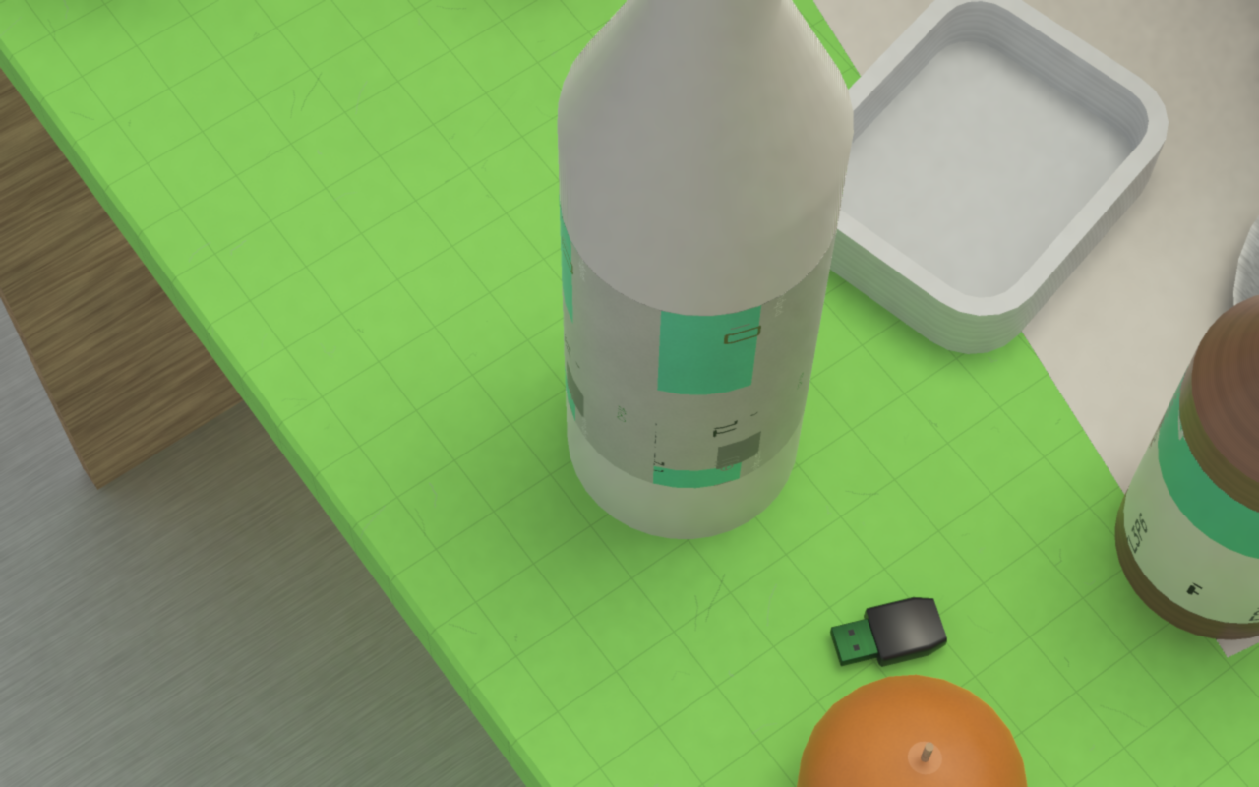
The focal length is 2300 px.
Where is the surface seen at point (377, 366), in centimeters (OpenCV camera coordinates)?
(-8.4, -0.9, 76.5)

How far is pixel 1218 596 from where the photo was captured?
0.696m

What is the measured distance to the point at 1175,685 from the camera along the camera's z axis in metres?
0.717

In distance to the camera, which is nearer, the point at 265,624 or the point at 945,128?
the point at 945,128

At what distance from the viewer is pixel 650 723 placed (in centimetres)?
71.0

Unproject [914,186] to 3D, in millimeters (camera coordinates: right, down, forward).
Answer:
(98, -72, 794)

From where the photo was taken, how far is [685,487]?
0.702m

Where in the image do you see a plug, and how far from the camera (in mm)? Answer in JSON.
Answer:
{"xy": [891, 633], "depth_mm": 716}

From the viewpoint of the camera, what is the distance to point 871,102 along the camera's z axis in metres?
0.791

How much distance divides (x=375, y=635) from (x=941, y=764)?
879 millimetres

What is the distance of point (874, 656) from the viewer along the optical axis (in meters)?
0.717

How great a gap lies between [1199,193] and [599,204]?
0.994 feet

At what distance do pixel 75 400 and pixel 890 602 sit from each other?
32.35 inches

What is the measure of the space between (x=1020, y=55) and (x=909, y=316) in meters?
0.113

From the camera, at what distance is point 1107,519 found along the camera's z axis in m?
0.742

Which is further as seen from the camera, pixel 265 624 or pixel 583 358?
pixel 265 624

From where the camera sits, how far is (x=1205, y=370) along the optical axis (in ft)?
2.099

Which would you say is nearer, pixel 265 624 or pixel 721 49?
pixel 721 49
